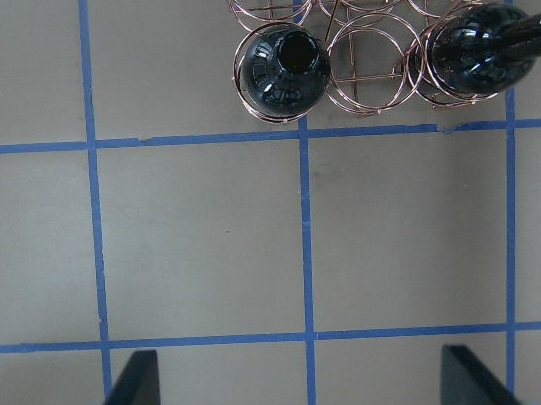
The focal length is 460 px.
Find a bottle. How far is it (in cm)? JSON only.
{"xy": [285, 62], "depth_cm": 27.5}
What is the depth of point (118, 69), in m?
0.526
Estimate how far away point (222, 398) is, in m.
0.556
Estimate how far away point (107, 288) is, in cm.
54.7
